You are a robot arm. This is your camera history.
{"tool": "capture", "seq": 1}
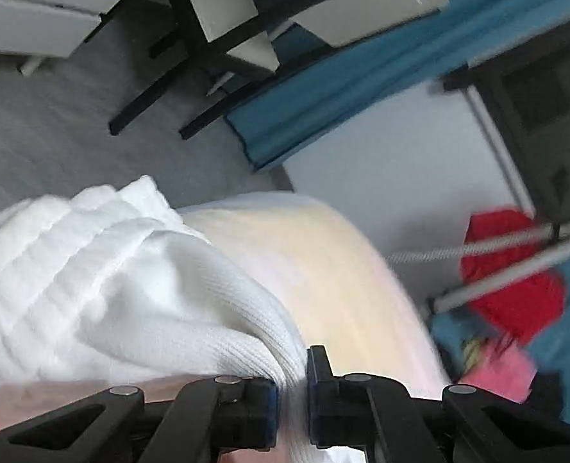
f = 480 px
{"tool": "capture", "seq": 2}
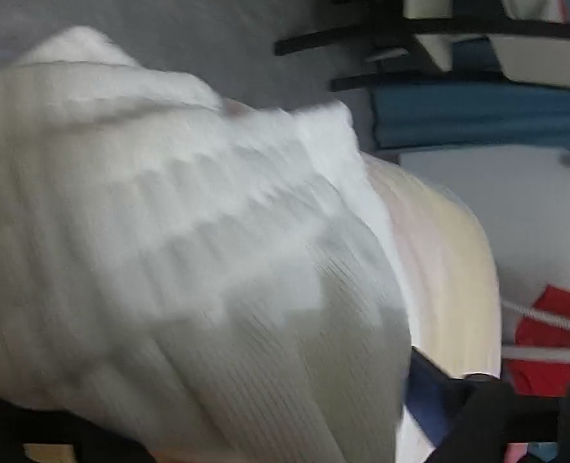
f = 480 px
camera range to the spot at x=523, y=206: 175 cm
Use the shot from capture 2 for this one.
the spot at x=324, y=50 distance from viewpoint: 161 cm
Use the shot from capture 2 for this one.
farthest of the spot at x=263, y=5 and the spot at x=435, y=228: the spot at x=263, y=5
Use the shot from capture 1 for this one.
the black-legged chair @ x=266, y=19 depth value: 112 cm
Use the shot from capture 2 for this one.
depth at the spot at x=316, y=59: 156 cm
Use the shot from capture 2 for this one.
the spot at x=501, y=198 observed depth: 180 cm
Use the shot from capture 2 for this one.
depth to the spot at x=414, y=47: 127 cm
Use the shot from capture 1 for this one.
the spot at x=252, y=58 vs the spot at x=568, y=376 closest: the spot at x=252, y=58
